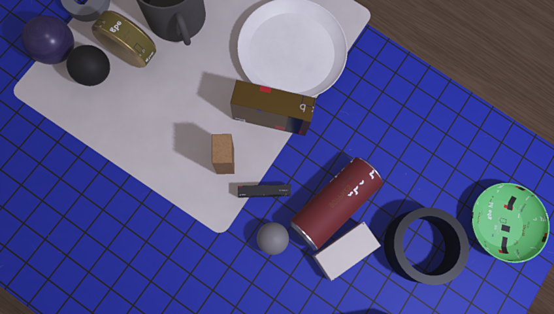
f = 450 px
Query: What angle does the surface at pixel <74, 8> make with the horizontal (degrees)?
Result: 0
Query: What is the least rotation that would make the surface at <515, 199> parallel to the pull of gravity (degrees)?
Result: 48
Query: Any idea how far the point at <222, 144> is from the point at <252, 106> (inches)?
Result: 2.6
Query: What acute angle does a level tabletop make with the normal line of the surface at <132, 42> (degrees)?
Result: 49
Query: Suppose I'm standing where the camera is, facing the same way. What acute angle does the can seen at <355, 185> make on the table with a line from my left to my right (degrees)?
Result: 44
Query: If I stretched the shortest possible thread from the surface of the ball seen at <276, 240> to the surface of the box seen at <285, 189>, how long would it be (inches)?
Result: 1.4
